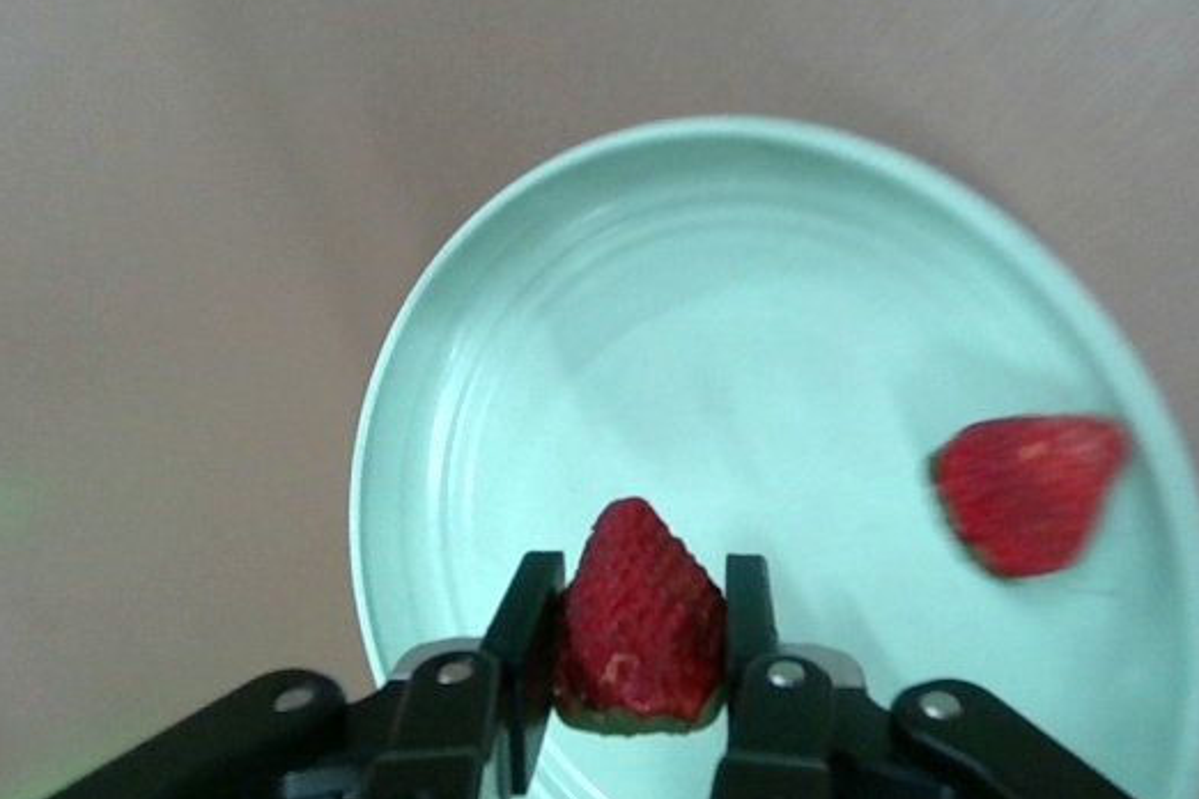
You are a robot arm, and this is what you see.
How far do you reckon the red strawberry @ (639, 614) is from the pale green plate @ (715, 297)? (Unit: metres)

0.091m

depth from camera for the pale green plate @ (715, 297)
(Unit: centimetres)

21.0cm

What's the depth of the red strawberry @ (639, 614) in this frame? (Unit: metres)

0.134m

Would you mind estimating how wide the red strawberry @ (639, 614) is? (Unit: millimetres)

26mm

